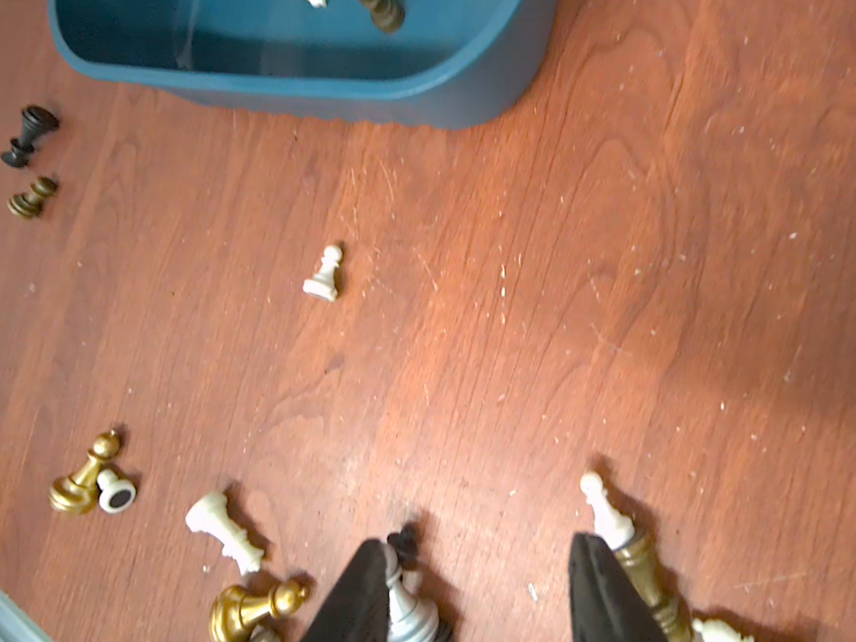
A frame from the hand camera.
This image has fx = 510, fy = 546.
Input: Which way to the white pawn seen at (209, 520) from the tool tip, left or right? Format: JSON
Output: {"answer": "left"}
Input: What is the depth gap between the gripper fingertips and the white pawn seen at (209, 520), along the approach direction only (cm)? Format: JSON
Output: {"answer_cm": 11.1}
